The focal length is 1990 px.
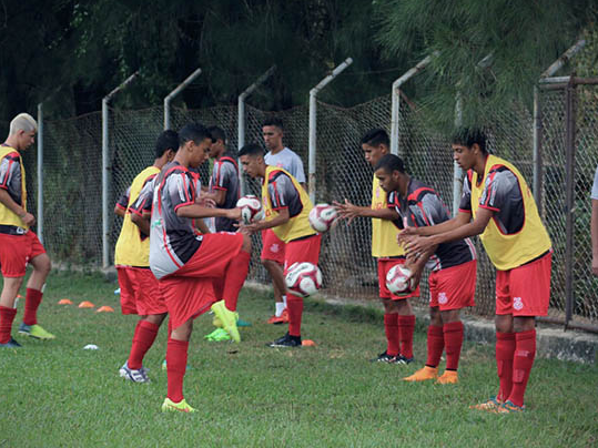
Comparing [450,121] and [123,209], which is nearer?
[450,121]

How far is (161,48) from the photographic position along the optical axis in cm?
3072

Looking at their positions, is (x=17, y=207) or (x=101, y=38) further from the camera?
(x=101, y=38)

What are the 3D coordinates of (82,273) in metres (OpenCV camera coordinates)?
(-3.63, 0.83, 33.42)

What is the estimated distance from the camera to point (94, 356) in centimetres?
1812

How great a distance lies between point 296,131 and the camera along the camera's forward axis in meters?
26.5

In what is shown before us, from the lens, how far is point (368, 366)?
57.5ft

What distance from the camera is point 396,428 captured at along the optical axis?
12686 millimetres

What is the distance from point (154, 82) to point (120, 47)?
776 millimetres

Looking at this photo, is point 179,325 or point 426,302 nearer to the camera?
point 179,325

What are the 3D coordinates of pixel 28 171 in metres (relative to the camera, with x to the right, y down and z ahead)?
(-5.37, -1.05, 39.47)

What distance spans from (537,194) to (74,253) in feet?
57.1

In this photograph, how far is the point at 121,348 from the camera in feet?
63.0

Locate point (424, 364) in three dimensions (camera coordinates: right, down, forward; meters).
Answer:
(1.12, 1.25, 17.73)

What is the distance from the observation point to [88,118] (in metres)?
34.3

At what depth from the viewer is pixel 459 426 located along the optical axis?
41.9 ft

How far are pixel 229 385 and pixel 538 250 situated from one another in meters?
3.14

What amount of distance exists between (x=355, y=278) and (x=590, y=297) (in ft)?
20.9

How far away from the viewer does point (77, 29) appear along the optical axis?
3494cm

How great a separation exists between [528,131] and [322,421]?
7351mm

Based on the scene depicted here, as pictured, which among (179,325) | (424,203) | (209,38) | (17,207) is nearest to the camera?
(179,325)

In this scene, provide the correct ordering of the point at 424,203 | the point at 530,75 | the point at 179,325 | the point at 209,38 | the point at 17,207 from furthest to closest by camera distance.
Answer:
the point at 209,38, the point at 17,207, the point at 424,203, the point at 179,325, the point at 530,75

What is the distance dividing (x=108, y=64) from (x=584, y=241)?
15.2 meters
